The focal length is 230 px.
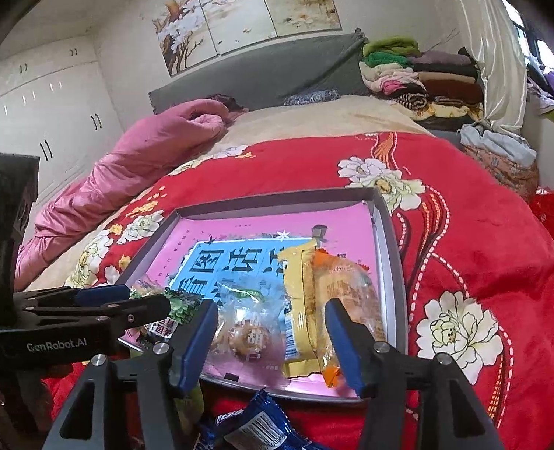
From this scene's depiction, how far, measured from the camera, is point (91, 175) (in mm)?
610

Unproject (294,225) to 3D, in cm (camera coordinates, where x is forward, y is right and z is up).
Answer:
(27.3, 2.1, -0.1)

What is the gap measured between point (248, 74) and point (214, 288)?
2.08 meters

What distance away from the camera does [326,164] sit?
1.344 ft

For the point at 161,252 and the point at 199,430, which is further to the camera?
the point at 161,252

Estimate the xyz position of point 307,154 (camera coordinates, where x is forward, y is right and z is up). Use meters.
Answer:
(0.474, 0.065, 0.154)

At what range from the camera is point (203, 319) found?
9.1 centimetres

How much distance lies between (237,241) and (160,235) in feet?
0.42

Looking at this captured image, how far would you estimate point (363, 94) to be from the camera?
5.130 feet

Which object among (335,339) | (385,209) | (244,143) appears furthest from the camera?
(244,143)

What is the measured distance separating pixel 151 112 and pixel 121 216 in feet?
7.78

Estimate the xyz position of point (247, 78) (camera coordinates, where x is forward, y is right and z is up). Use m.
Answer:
(1.728, -0.255, 1.339)

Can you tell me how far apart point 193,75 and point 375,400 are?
2.51 m

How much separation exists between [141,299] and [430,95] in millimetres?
1750

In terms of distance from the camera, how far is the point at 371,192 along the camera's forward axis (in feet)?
0.82

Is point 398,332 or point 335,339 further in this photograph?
point 398,332

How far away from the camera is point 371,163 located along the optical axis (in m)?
0.39

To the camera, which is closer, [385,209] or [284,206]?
[385,209]

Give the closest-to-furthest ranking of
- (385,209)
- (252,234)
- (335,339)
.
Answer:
(335,339), (385,209), (252,234)

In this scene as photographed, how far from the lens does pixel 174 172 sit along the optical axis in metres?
0.65

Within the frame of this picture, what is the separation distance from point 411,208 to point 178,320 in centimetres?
27.8

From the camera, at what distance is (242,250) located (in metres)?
0.26

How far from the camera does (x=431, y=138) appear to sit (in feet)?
1.43
